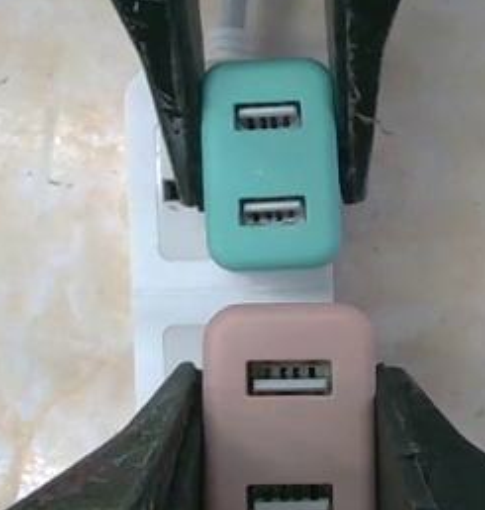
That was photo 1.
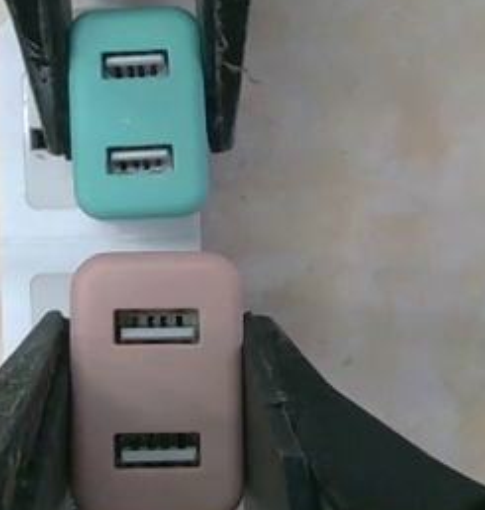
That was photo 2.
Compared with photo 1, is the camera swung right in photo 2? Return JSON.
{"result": "yes"}

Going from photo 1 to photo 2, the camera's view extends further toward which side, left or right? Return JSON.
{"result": "right"}

